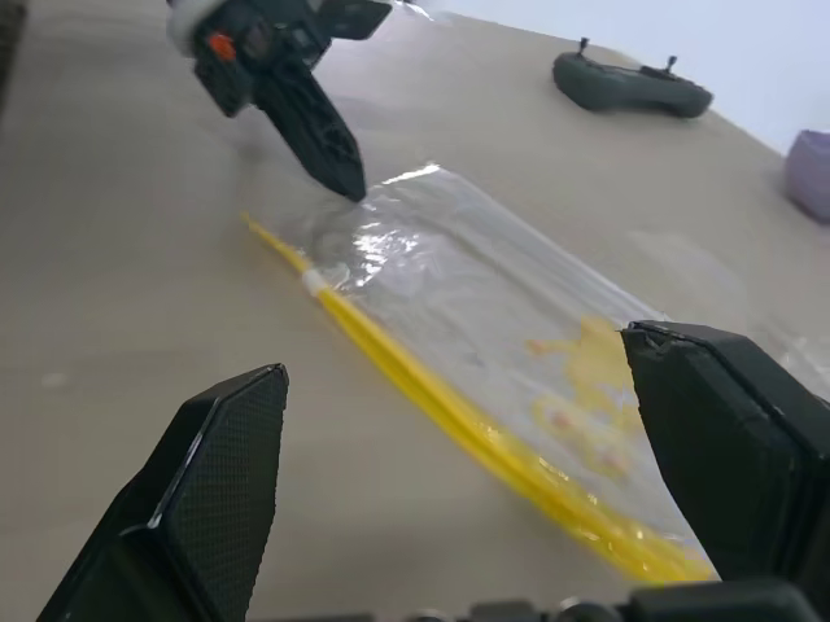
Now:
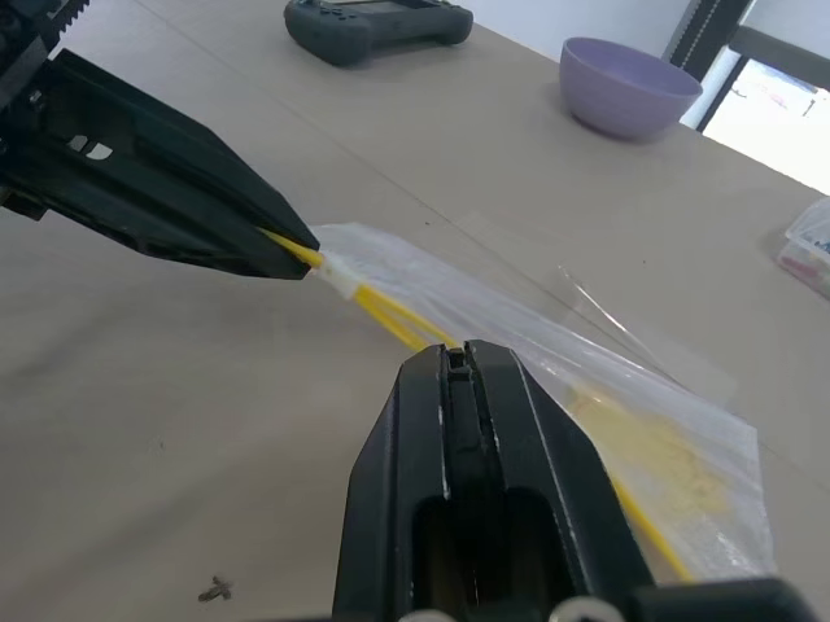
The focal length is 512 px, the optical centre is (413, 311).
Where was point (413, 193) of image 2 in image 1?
[635, 205]
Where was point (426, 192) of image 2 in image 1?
[645, 208]
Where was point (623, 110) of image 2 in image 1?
out of view
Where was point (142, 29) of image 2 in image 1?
[448, 49]
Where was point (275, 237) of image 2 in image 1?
moved
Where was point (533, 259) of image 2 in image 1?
[728, 280]
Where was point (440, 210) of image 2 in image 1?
[655, 223]
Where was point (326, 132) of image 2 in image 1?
[572, 148]
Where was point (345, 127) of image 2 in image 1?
[588, 149]
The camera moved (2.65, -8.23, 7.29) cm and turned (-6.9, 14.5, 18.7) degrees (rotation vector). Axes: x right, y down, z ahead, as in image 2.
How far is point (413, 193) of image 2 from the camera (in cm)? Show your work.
Same point in image 1: (635, 205)
Lens distortion: small
Without the rotation = (635, 205) rotated by (6.9, -14.5, -18.7) degrees = (448, 104)
Disparity in y = 104 - 193 = -89 px
Pixels from centre = 104 - 311 = -207 px
Depth = (focal length * move down - pixels from centre * move ahead) / disparity = (512 * (-8.23) - (-207) * 7.29) / (-89) = (-4213.76 - (-1509.03)) / (-89) = -2704.73 / (-89) = 30.4 cm
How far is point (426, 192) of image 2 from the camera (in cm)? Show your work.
Same point in image 1: (645, 208)
Lens distortion: small
Without the rotation = (645, 208) rotated by (6.9, -14.5, -18.7) degrees = (458, 105)
Disparity in y = 105 - 192 = -87 px
Pixels from centre = 105 - 311 = -206 px
Depth = (focal length * move down - pixels from centre * move ahead) / disparity = (512 * (-8.23) - (-206) * 7.29) / (-87) = (-4213.76 - (-1501.74)) / (-87) = -2712.02 / (-87) = 31.2 cm
